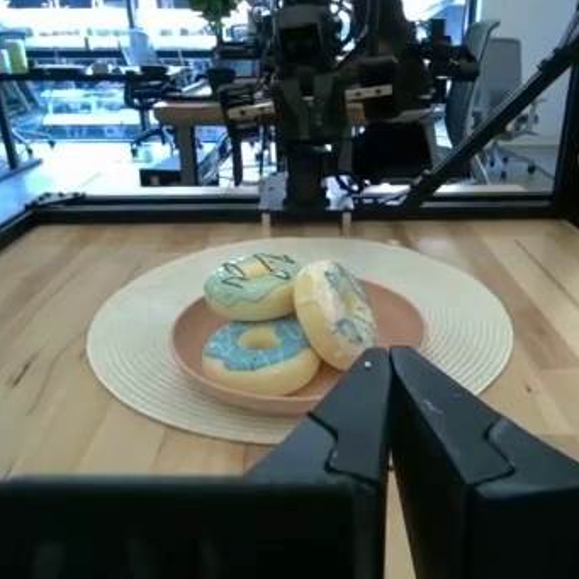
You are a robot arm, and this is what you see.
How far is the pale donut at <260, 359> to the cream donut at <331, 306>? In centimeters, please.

5.9 centimeters

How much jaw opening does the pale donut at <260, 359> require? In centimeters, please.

7.7 centimeters

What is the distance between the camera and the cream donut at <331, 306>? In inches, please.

14.3 inches

